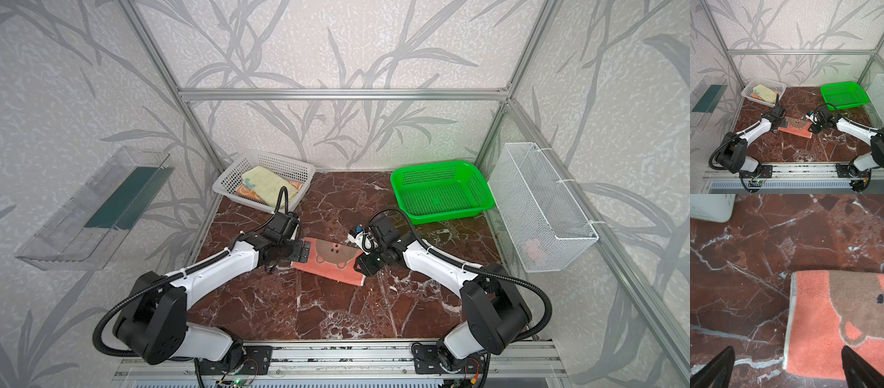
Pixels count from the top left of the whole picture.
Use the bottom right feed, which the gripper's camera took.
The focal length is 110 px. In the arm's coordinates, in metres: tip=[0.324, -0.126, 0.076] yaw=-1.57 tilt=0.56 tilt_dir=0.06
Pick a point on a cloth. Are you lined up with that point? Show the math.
Cloth: pixel (851, 320)
Where the gripper would land: (788, 335)
Gap right in the picture ≈ 0.088 m
Gap up in the picture ≈ 0.018 m
Picture right, in the arm's axes = (cos(yaw), sin(yaw)) = (cos(-1.57), sin(-1.57)) = (0.001, -1.000)
Picture up, in the arm's axes = (-sin(yaw), cos(yaw)) = (1.000, 0.001)
Move = gap right * picture right + gap up * picture up = 0.088 * (0.001, -1.000) + 0.018 * (1.000, 0.001) = (0.018, -0.088) m
Goal = tip + move = (0.324, -0.126) + (0.018, -0.088) = (0.342, -0.214) m
Distance to move = sqrt(0.018^2 + (-0.088)^2) = 0.090 m
Lined up (within 0.02 m)? 0.090 >= 0.02, so no
